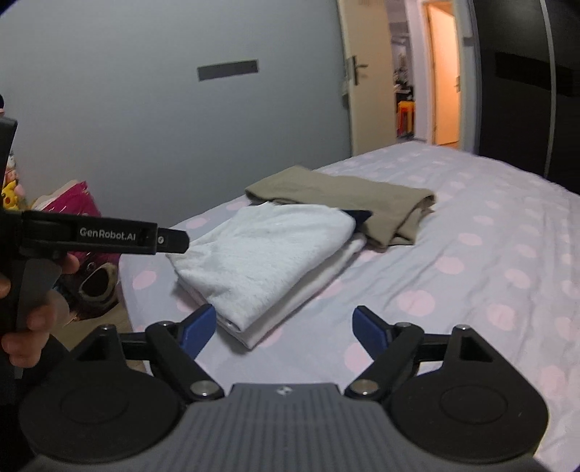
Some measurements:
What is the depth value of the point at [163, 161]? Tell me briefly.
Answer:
The camera is separated from the point at [163, 161] by 1.434 m.
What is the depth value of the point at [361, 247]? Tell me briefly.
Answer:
The camera is separated from the point at [361, 247] by 0.582 m.
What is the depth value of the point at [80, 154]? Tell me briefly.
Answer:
The camera is separated from the point at [80, 154] by 1.114 m.
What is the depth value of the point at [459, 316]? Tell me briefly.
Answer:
The camera is separated from the point at [459, 316] by 0.409 m.
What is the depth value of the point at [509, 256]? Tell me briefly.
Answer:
The camera is separated from the point at [509, 256] by 0.507 m.
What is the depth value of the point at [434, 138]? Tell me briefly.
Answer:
The camera is separated from the point at [434, 138] by 2.876 m.
